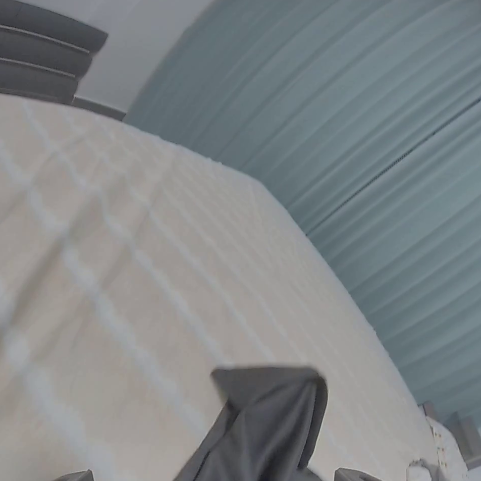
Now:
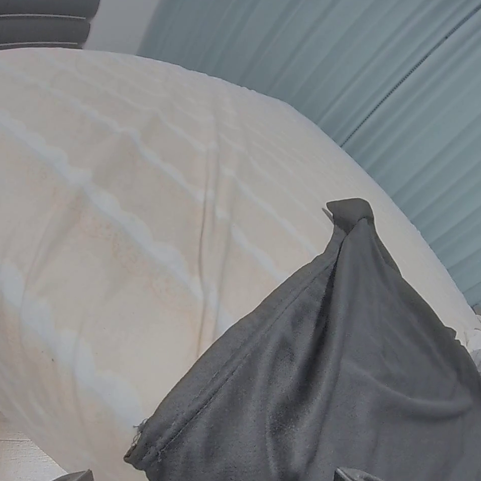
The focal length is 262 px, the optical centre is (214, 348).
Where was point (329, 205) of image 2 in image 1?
[220, 375]
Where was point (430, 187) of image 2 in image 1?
[393, 284]
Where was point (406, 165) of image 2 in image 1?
[372, 259]
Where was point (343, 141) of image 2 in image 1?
[312, 226]
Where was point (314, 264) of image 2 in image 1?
out of view
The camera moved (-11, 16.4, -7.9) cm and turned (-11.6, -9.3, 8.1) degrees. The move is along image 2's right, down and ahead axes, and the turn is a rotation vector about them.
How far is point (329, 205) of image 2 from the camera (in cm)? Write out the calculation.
In image 1: (220, 375)
Lens distortion: too large to triangulate
Estimated depth ~ 30.4 cm
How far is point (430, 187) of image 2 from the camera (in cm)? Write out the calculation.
In image 1: (393, 284)
Lens distortion: too large to triangulate
Estimated depth ~ 103.9 cm
